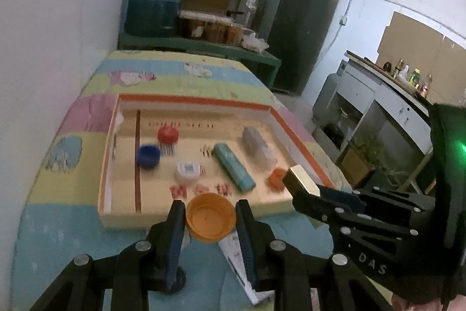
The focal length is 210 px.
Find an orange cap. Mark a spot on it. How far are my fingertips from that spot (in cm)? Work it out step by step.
Where the fingertips would meet: at (210, 205), depth ≈ 13.1 cm
Orange cap: at (211, 215), depth ≈ 12.0 cm
Ahead = object depth - fingertip depth = 12.0 - 13.1 = -1.1 cm
Right of the fingertips ≈ 0.0 cm
Down from the fingertips ≈ 0.4 cm
Straight-line distance = √(ahead² + right² + down²) = √((-1.1)² + 0.0² + 0.4²) = 1.2 cm
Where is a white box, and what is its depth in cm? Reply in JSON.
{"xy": [233, 257], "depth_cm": 18.2}
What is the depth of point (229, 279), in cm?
17.2
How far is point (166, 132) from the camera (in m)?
0.29
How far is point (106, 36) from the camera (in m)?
0.53
